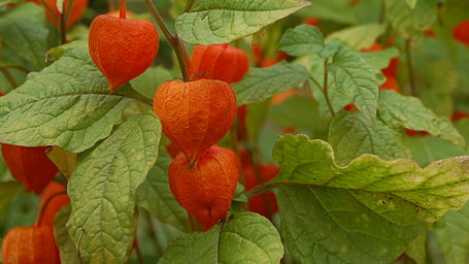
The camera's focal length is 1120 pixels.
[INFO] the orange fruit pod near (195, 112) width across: 44 mm
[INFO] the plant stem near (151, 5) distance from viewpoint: 626 mm
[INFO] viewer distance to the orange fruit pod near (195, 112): 603 mm
